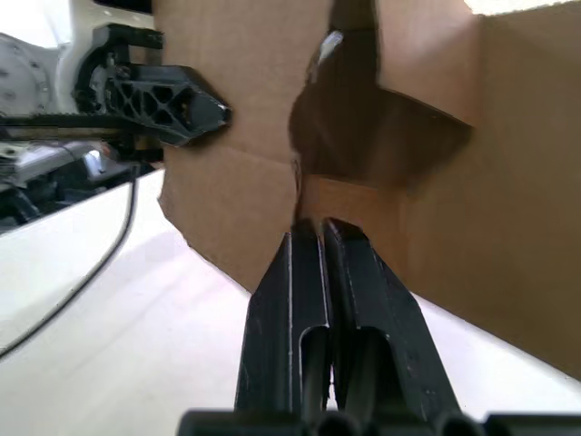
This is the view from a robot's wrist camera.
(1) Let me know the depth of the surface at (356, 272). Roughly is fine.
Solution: about 7 cm
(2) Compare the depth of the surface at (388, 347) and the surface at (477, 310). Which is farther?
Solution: the surface at (477, 310)
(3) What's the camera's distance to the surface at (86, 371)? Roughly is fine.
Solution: about 27 cm
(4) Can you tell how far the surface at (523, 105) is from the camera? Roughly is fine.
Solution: about 8 cm
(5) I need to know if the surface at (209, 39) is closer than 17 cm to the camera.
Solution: yep
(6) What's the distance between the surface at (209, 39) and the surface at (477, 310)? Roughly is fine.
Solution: about 12 cm
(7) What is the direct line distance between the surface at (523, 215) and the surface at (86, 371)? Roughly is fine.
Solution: about 30 cm
